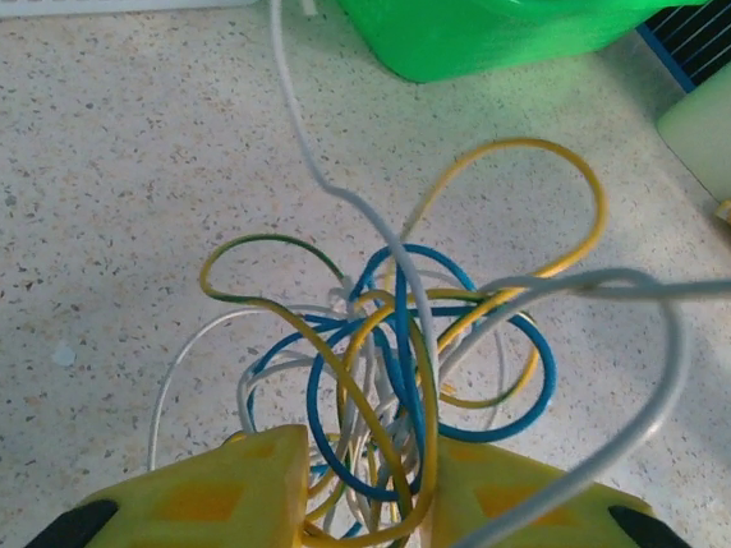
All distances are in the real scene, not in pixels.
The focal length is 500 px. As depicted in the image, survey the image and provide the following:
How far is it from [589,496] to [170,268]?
193 mm

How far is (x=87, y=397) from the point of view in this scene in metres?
0.183

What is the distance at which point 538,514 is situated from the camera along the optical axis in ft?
0.207

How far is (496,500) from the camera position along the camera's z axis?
0.069m

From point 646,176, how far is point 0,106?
0.461 meters

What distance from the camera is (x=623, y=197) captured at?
1.322 feet

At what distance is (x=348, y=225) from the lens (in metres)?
0.271

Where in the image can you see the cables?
(395, 350)

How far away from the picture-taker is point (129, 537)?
0.057 m

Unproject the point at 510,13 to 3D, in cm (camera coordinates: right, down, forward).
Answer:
(7.6, -13.7, 26.0)

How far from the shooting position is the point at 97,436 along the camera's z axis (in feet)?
0.587

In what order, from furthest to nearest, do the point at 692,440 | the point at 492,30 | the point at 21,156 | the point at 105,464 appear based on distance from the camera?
the point at 692,440
the point at 492,30
the point at 21,156
the point at 105,464

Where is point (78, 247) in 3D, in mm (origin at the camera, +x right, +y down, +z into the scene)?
(-120, -11, 205)

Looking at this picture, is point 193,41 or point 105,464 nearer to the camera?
point 105,464

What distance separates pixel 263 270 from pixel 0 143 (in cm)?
12.5

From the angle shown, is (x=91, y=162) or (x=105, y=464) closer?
(x=105, y=464)

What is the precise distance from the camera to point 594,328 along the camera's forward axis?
12.58 inches

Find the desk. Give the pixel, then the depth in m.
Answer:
(100,157), 0.226 m

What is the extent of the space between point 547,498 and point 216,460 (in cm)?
4.8
